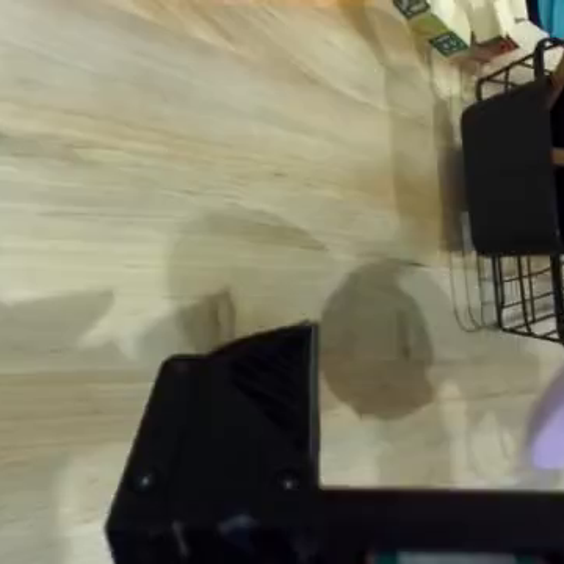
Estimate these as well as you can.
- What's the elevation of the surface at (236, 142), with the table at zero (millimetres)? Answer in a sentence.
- Relative to the table, the height of the surface at (236, 142) is 0 millimeters.
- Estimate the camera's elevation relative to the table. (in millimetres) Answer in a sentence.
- The lens's height over the table is 352 millimeters.
